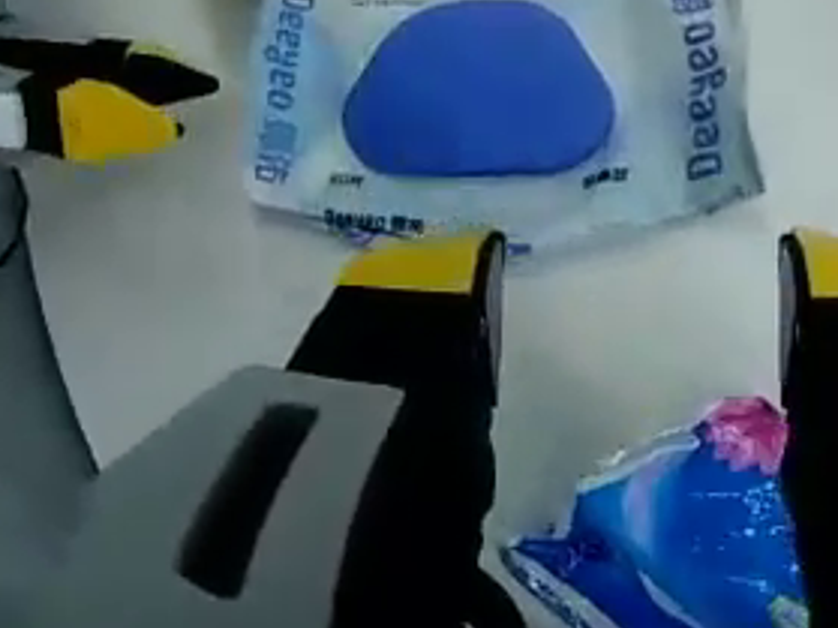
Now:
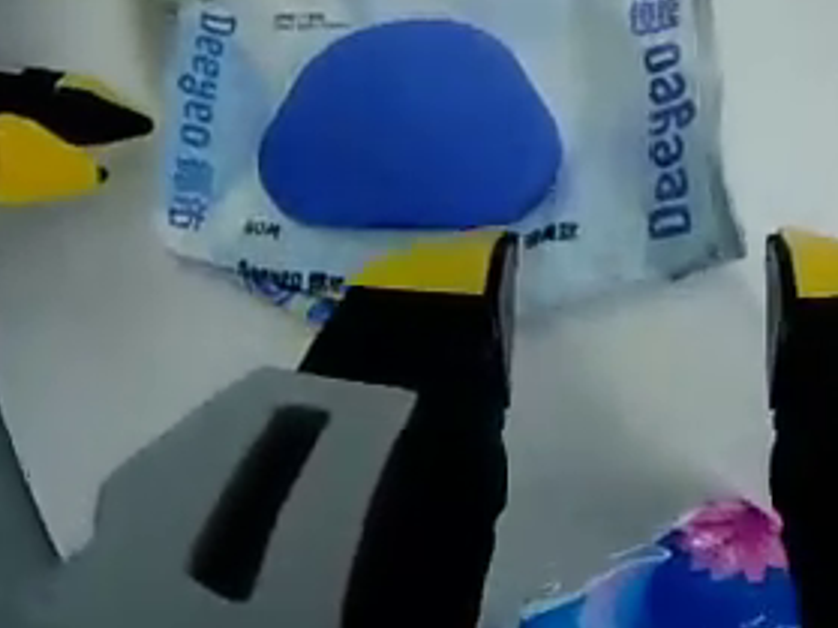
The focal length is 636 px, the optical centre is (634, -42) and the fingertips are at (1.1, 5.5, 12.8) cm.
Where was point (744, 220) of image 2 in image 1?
[765, 166]
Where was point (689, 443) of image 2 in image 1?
[720, 341]
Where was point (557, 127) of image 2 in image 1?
[610, 90]
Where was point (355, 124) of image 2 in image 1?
[432, 87]
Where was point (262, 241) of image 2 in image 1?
[346, 191]
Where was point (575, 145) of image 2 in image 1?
[626, 106]
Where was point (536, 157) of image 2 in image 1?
[592, 114]
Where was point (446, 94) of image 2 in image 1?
[512, 62]
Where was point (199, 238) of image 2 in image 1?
[285, 191]
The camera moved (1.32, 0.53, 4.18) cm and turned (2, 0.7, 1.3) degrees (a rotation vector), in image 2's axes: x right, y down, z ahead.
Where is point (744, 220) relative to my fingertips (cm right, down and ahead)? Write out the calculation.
Same point in image 1: (765, 166)
Lens distortion: too large to triangulate
Depth ~ 17.3 cm
Right of the camera ~ 3.2 cm
Down from the camera ~ 7.7 cm
From the fingertips = (right, down, depth) - fingertips = (3.2, 7.7, 17.3) - (1.1, 5.5, 12.8) = (2.1, 2.2, 4.5) cm
Between the fingers? no
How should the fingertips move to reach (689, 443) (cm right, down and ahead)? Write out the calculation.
Same point in image 1: (720, 341)
Lens distortion: too large to triangulate
Depth ~ 13.7 cm
Right of the camera ~ 1.5 cm
Down from the camera ~ 13.3 cm
From the fingertips = (right, down, depth) - fingertips = (1.5, 13.3, 13.7) - (1.1, 5.5, 12.8) = (0.4, 7.8, 0.9) cm
Between the fingers? no
